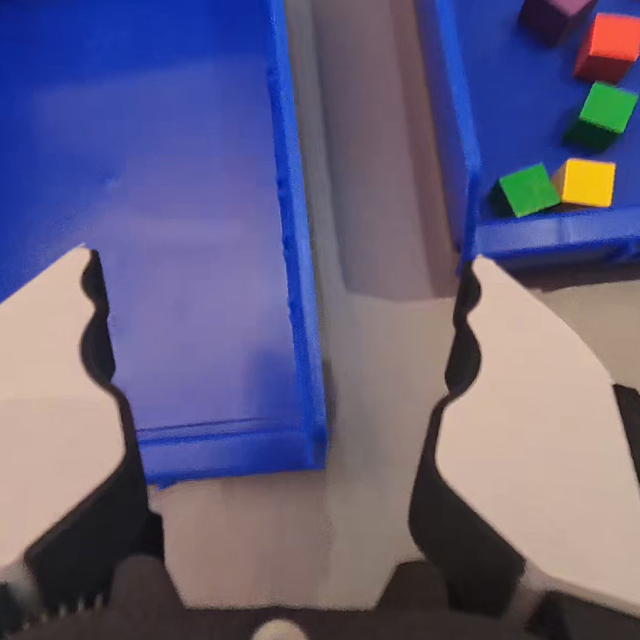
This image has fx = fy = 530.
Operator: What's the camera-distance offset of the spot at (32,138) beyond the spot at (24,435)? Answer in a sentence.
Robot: With the spot at (24,435) set to zero depth, the spot at (32,138) sits at 207 mm.
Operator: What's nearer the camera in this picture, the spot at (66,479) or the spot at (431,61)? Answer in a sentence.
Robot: Checking the spot at (66,479) against the spot at (431,61), the one with less depth is the spot at (66,479).
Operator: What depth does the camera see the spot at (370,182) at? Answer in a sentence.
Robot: From where the picture was taken, the spot at (370,182) is about 269 mm away.
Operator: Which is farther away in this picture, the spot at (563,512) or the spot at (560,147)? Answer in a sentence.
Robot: In terms of distance to the camera, between the spot at (563,512) and the spot at (560,147) the larger belongs to the spot at (560,147).
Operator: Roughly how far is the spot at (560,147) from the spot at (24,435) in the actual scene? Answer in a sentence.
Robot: The segment joining the spot at (560,147) and the spot at (24,435) has a length of 268 mm.
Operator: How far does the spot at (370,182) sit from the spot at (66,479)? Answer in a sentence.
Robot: The distance of the spot at (66,479) from the spot at (370,182) is about 228 mm.
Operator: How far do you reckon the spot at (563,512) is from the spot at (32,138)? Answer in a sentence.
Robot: The real-world distance between the spot at (563,512) and the spot at (32,138) is approximately 312 mm.
